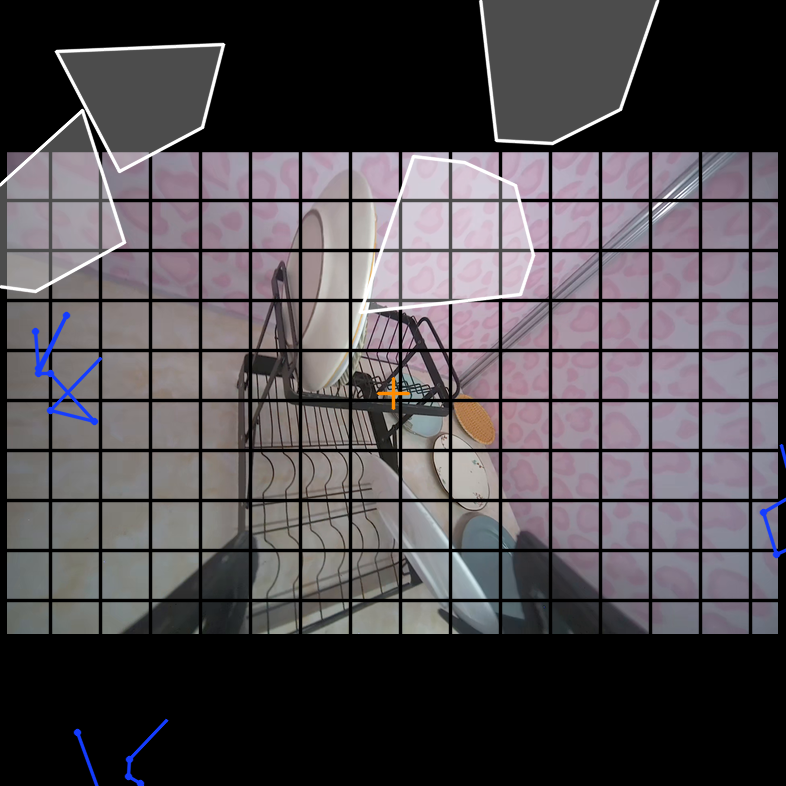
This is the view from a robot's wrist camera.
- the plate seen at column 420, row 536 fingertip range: 146 millimeters
